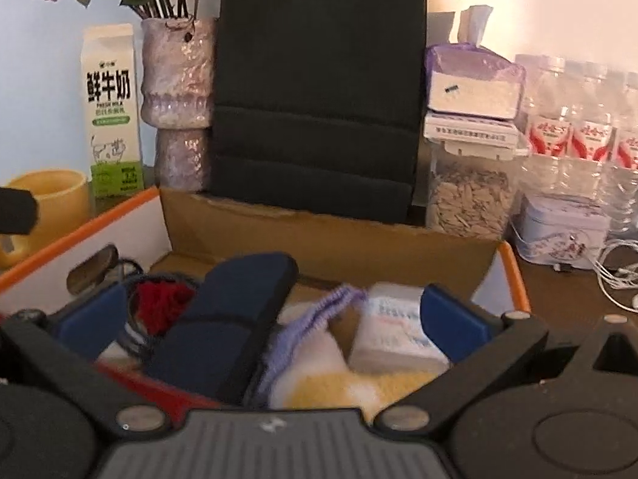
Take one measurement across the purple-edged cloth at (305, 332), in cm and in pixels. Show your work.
True span ≈ 7.1 cm
Opposite edges: (262, 377), (350, 286)
Span in the image = √((350 − 262)² + (377 − 286)²) = 127 px
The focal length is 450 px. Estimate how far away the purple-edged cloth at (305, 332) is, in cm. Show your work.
Depth = focal length × true span ÷ span in the image = 450 × 7.1 ÷ 127 = 25.2 cm
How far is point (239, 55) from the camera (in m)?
0.543
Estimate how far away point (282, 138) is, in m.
0.550
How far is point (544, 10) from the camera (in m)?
0.480
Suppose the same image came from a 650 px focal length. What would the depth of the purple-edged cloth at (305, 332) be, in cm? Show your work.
Depth = focal length × true span ÷ span in the image = 650 × 7.1 ÷ 127 = 36.3 cm
